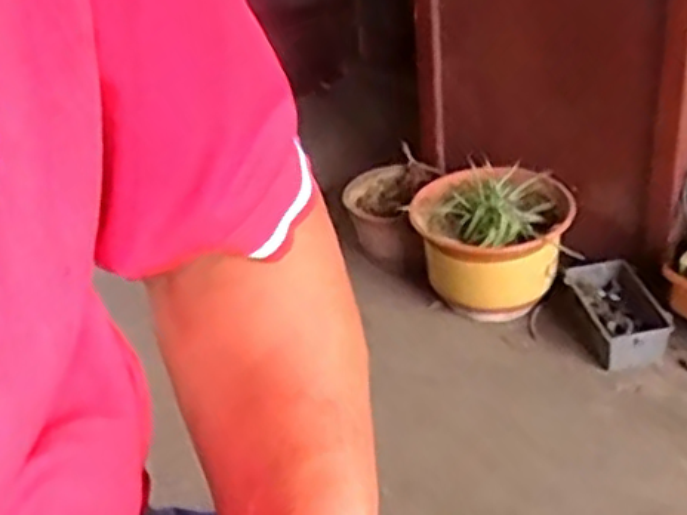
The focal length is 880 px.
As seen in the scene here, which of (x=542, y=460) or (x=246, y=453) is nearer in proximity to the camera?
(x=246, y=453)

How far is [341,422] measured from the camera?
1.027 ft

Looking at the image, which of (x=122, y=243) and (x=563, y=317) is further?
(x=563, y=317)

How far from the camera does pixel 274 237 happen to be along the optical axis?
1.189 feet

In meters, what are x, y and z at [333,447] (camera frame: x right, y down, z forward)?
(-0.003, 0.066, 0.304)

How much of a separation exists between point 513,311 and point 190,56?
1288 mm

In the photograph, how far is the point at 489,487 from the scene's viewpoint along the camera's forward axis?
126.2cm

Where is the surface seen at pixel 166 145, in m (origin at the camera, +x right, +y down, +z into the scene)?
(-0.066, -0.042, 0.328)

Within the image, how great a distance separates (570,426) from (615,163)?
46.6 centimetres

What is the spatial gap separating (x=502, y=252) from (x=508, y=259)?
0.056ft

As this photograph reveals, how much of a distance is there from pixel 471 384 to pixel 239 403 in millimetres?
1151

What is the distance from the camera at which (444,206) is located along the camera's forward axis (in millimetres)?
1592

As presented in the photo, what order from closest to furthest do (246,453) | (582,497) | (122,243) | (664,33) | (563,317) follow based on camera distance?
(246,453) → (122,243) → (582,497) → (664,33) → (563,317)

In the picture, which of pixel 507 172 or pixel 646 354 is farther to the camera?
pixel 507 172

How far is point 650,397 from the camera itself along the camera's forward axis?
4.399 feet

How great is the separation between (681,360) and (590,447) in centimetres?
25.5

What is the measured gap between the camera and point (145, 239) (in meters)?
0.343

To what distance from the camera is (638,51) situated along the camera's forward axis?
1399 mm

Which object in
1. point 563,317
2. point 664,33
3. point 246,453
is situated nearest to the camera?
point 246,453

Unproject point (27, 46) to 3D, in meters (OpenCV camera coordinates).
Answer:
(-0.087, -0.058, 0.245)

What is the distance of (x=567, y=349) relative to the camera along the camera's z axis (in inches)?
58.08

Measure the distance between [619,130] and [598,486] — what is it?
1.958 feet

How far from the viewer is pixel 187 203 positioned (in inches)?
13.31
